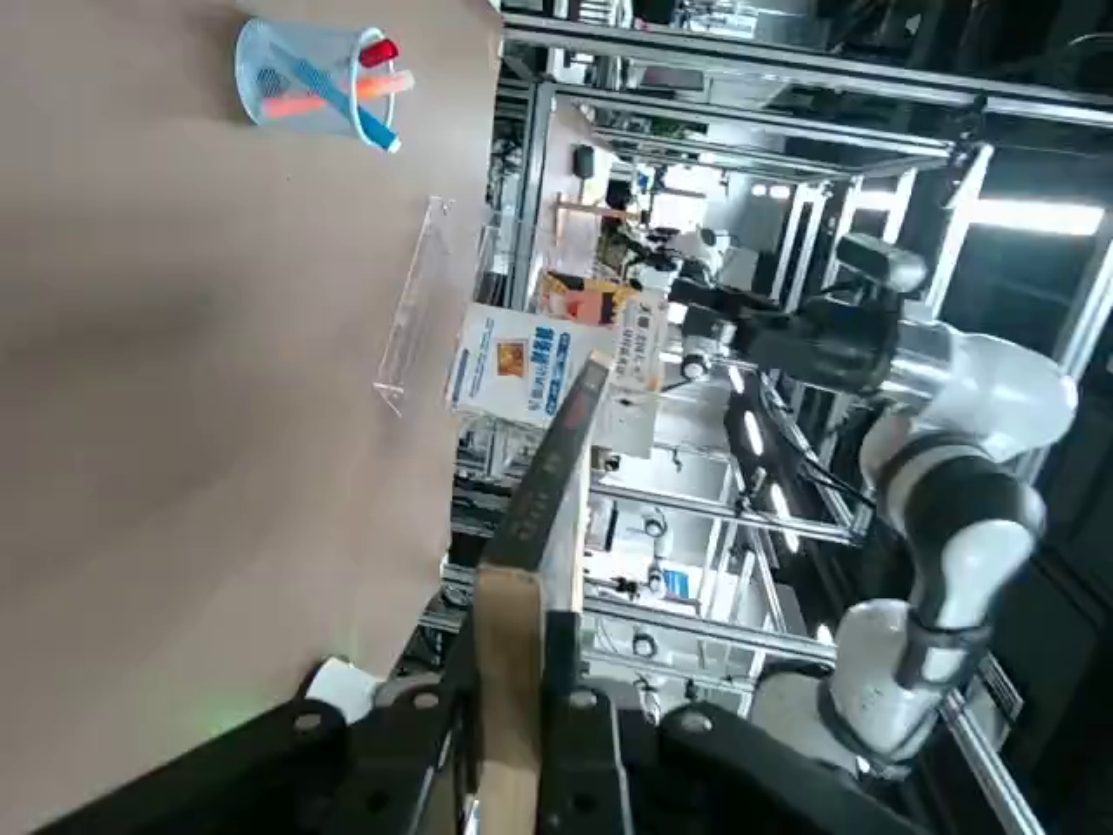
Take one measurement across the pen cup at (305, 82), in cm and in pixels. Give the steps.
True span ≈ 12.5 cm
Edges: (235, 77), (394, 90)
Apparent span = √((394 - 235)² + (90 - 77)²) = 160 px
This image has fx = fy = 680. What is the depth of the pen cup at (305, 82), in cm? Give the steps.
Distance = focal length × true span / apparent span = 680 × 12.5 / 160 = 53.1 cm
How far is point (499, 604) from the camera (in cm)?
12.2
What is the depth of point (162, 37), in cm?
44.7
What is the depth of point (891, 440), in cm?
62.2
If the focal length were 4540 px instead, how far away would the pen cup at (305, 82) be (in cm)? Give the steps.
Distance = focal length × true span / apparent span = 4540 × 12.5 / 160 = 354.7 cm
